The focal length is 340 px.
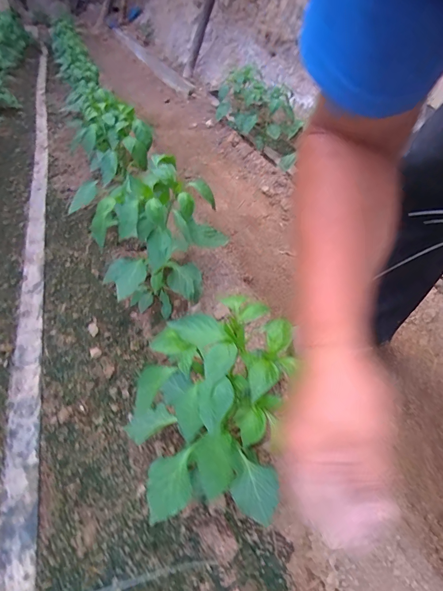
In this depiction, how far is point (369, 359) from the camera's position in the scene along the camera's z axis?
26.7 cm

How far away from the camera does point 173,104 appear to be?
2433 mm

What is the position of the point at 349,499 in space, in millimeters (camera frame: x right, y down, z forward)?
(94, 150, 250)

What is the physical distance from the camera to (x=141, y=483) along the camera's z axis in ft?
2.06

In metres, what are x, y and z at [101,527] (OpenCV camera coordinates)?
(-0.204, 0.393, 0.577)

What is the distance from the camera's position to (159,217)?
0.70 m

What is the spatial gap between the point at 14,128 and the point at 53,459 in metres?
1.65

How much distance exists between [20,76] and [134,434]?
256.5 cm

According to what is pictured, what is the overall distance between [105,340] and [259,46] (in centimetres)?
248.7

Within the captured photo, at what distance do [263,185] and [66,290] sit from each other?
0.93 m

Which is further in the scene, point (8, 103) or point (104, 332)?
point (8, 103)

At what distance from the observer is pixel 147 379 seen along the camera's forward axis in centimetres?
48.1

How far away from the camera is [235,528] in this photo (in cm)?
58.0

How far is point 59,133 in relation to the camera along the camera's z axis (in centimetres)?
168.6

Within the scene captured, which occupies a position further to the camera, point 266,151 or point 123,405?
point 266,151

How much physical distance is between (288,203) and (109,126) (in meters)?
0.71

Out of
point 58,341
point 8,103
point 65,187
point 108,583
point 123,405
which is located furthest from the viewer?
point 8,103

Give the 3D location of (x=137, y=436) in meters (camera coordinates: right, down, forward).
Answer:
(-0.147, 0.246, 0.596)

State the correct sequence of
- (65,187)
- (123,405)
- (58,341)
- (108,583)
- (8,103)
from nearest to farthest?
(108,583)
(123,405)
(58,341)
(65,187)
(8,103)

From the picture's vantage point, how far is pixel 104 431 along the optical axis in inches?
27.10

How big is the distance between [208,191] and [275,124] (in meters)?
1.35

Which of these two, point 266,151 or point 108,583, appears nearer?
point 108,583

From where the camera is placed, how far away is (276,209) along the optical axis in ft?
4.43
